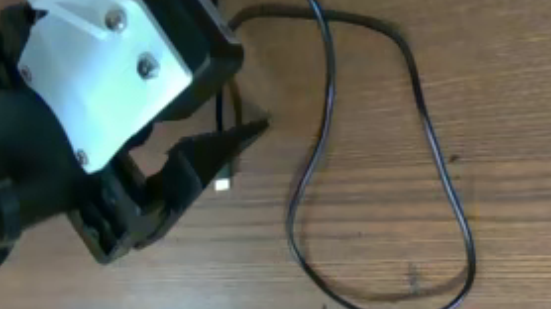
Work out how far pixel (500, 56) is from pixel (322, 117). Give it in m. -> The distance is about 0.096 m.
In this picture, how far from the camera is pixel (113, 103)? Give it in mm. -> Looks like 246 mm.
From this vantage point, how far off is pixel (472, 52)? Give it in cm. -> 28.7 cm, roughly.
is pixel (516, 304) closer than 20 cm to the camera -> nope
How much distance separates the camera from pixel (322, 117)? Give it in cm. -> The camera is 33.4 cm from pixel (322, 117).
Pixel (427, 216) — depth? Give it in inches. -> Estimated at 12.3 in.
